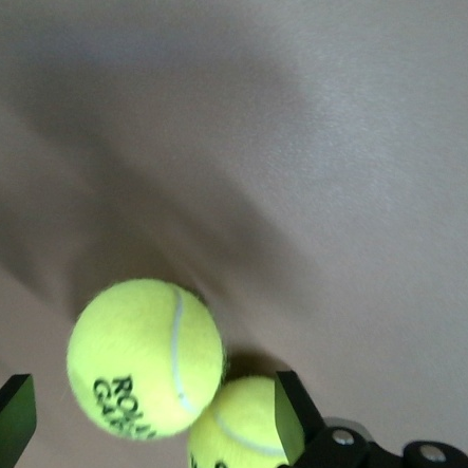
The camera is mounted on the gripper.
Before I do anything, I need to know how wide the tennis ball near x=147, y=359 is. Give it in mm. 62
